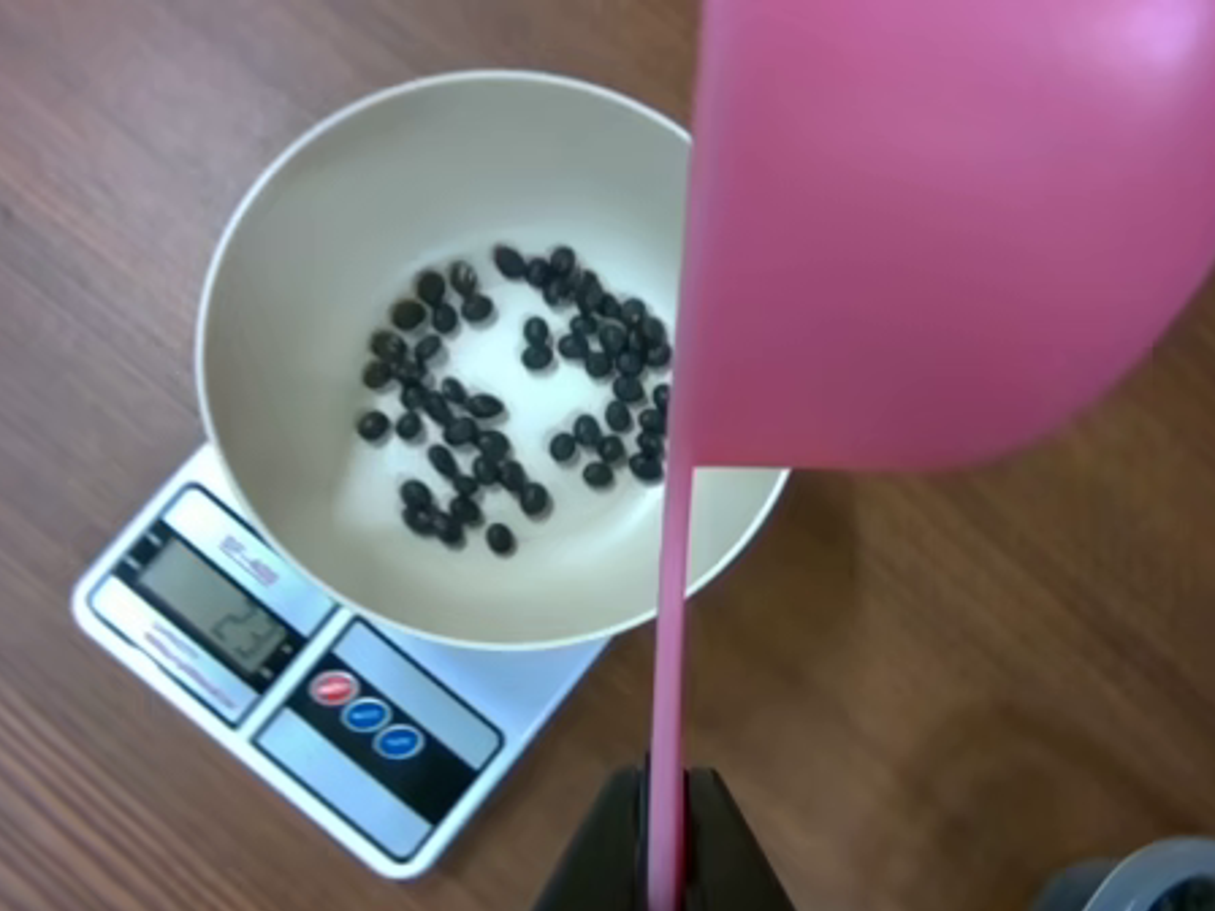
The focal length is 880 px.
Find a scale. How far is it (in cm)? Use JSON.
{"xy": [378, 719], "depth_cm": 29.6}
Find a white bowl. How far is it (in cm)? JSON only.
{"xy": [478, 158], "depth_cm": 28.0}
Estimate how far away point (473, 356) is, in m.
0.302
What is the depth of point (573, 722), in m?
0.325
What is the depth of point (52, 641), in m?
0.304
